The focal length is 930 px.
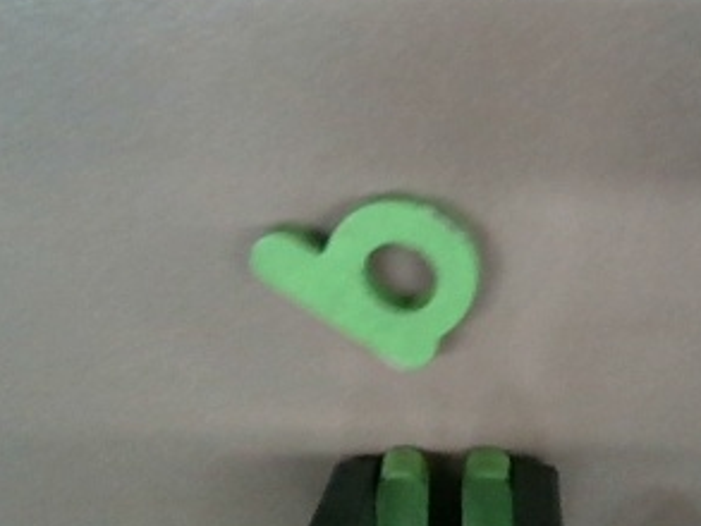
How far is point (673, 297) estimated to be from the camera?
0.476 feet

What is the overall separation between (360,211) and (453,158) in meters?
0.017

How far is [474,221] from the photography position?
0.147m

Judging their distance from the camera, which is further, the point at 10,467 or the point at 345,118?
the point at 10,467

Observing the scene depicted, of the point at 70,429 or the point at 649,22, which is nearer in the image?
the point at 649,22

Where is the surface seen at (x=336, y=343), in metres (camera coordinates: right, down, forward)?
(-0.002, 0.013, 0.156)

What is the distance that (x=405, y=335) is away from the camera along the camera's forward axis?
0.146m

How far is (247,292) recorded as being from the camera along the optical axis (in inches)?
6.15

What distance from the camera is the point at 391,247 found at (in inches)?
5.87

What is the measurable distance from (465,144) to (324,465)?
0.198ft

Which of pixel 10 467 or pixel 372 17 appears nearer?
pixel 372 17

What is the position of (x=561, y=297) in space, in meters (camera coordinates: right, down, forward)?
(0.034, 0.006, 0.148)

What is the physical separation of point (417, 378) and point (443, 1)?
6.2cm

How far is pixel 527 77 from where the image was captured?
0.456ft

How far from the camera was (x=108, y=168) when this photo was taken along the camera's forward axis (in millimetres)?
154

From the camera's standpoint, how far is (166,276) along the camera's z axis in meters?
0.158

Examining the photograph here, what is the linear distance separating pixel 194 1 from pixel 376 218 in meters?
0.043

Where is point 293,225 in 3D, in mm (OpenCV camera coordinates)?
(-9, -6, 152)

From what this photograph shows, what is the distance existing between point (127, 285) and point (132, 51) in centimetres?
3.8

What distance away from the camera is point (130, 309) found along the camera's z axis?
0.160 m

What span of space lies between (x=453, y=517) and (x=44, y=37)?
0.336ft
